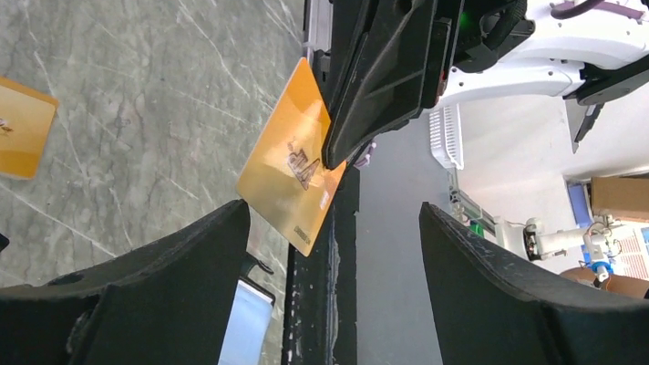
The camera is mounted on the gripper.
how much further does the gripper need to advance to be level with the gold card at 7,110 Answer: 96 millimeters more.
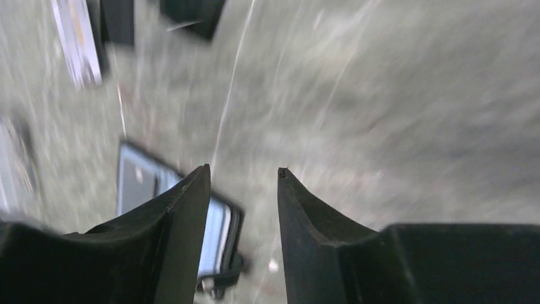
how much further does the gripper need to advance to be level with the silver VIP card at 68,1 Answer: 219 millimeters more.
